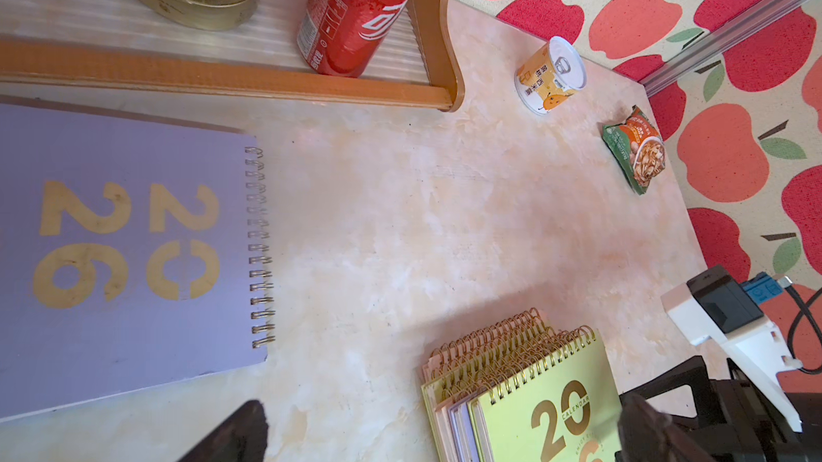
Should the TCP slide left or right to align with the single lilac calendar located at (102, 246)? left
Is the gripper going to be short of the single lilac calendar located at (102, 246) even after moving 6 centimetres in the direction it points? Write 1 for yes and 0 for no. 1
